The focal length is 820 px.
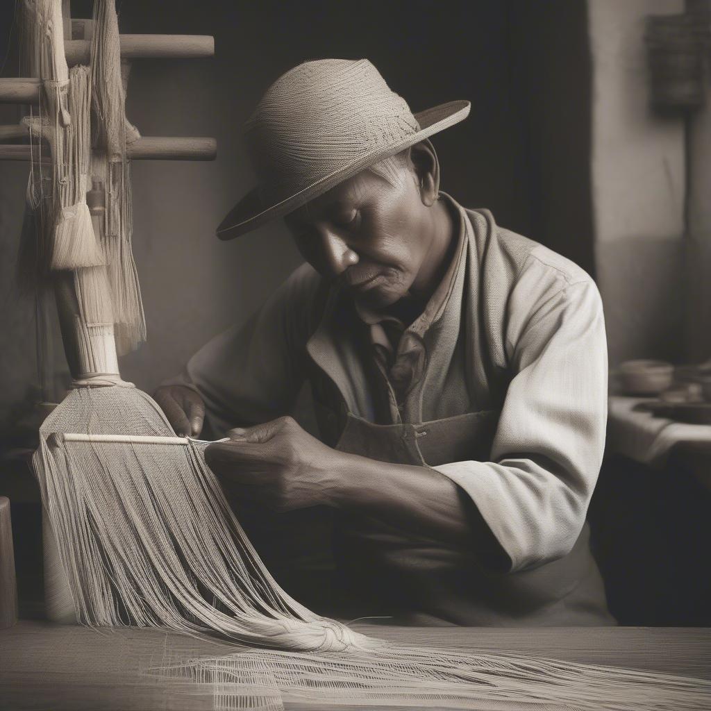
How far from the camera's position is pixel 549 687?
100 centimetres

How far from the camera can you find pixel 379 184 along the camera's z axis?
1139mm

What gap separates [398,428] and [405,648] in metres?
0.32

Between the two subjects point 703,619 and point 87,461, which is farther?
point 703,619

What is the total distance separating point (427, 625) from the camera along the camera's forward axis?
4.16 feet

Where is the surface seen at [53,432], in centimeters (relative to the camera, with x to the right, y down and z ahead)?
(-41, 10, 111)

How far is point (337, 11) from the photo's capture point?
137cm

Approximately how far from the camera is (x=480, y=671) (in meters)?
1.04

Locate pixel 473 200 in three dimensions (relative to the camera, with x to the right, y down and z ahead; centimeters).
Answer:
(21, -27, 144)

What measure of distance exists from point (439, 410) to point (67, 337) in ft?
1.82

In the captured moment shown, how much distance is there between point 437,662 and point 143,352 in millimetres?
775

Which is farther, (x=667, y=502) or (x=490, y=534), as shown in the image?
(x=667, y=502)

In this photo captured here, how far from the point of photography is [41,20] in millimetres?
1136

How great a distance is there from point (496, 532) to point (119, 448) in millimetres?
516

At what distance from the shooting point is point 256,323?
56.1 inches

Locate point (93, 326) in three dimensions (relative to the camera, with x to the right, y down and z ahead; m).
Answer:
(-0.36, -0.04, 1.14)

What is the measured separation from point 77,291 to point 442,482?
0.57 metres

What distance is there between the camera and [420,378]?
1.25 m

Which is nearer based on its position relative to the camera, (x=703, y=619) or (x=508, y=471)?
(x=508, y=471)

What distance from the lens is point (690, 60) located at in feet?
4.36

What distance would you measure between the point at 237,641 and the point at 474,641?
0.32 metres
